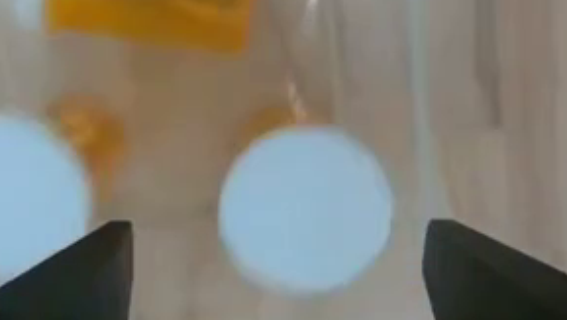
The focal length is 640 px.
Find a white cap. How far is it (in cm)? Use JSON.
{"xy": [307, 191], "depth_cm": 16.6}
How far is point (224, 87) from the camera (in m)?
0.232
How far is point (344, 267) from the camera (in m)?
0.170
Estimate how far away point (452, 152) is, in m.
0.233
